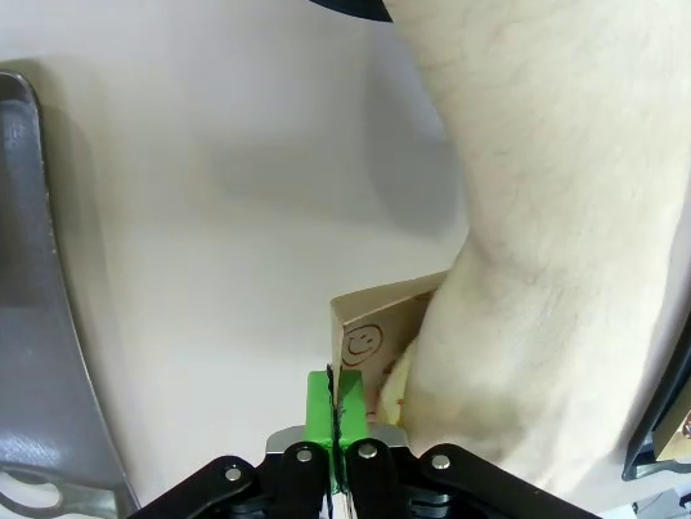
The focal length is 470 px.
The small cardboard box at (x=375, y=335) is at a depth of 0.149 m.
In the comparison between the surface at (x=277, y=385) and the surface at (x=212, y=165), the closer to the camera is the surface at (x=212, y=165).
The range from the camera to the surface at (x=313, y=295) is 0.305 m.
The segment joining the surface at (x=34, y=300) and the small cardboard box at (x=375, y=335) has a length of 0.261 m.
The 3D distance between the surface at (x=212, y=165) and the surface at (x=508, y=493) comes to 0.234 m.
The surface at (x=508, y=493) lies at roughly 0.084 m from the camera.
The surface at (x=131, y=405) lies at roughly 0.329 m from the camera.
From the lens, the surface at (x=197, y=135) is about 0.254 m away.
